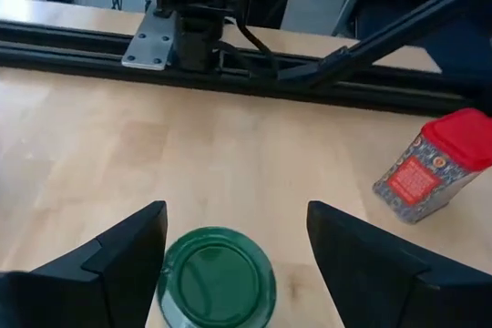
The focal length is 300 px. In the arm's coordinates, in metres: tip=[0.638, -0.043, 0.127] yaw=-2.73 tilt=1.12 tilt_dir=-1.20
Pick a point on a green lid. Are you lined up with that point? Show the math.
Green lid: pixel (216, 292)
Spot straight below the gripper: (233, 231)
Gap right in the image ~ -0.007 m
Gap up in the image ~ -0.023 m
Image right, in the arm's axes = (cos(yaw), sin(yaw)) = (cos(-2.73), sin(-2.73)) = (-0.916, -0.400)
Image up, in the arm's axes = (-sin(yaw), cos(yaw)) = (0.400, -0.916)
Move = gap right * image right + gap up * image up = -0.007 * (-0.916, -0.400) + (-0.023) * (0.400, -0.916) = (-0.003, 0.024) m
New position = tip + move = (0.638, -0.043) + (-0.003, 0.024) = (0.635, -0.019) m
Distance to move = sqrt((-0.003)**2 + 0.024**2) = 0.024 m
Lined up (within 0.02 m)? 0.024 >= 0.02, so no
